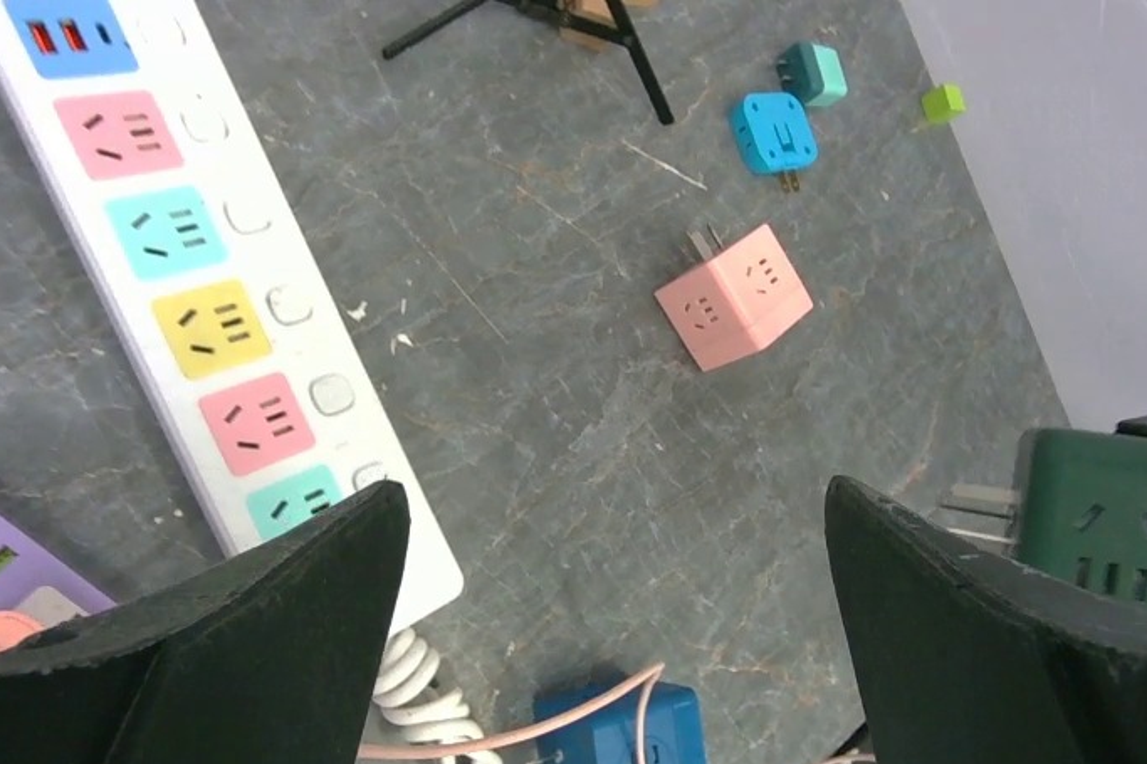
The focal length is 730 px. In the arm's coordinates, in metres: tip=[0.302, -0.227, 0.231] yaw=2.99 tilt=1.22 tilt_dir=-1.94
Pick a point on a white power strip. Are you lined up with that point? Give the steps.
White power strip: at (143, 143)
Where the gripper would land, going straight down: (368, 560)
Error right in the image ~ -0.110 m
Error up in the image ~ 0.158 m
Image right, in the arm's axes = (cos(yaw), sin(yaw)) = (cos(2.99), sin(2.99)) = (-0.989, 0.151)
Image up, in the arm's axes = (-sin(yaw), cos(yaw)) = (-0.151, -0.989)
Move = error right * image right + error up * image up = -0.110 * (-0.989, 0.151) + 0.158 * (-0.151, -0.989) = (0.085, -0.173) m
Goal = tip + move = (0.302, -0.227) + (0.085, -0.173) = (0.387, -0.400) m
Length of the move = sqrt(0.085**2 + (-0.173)**2) = 0.193 m
Lined up (within 0.02 m)? 0.193 >= 0.02, so no
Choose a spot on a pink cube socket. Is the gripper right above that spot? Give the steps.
Pink cube socket: at (738, 301)
Where the gripper would land, going straight down: (368, 560)
Error right in the image ~ 0.176 m
Error up in the image ~ 0.144 m
Image right, in the arm's axes = (cos(yaw), sin(yaw)) = (cos(2.99), sin(2.99)) = (-0.989, 0.151)
Image up, in the arm's axes = (-sin(yaw), cos(yaw)) = (-0.151, -0.989)
Move = error right * image right + error up * image up = 0.176 * (-0.989, 0.151) + 0.144 * (-0.151, -0.989) = (-0.196, -0.116) m
Goal = tip + move = (0.302, -0.227) + (-0.196, -0.116) = (0.106, -0.343) m
Length of the move = sqrt((-0.196)**2 + (-0.116)**2) = 0.228 m
Lined up (within 0.02 m)? 0.228 >= 0.02, so no
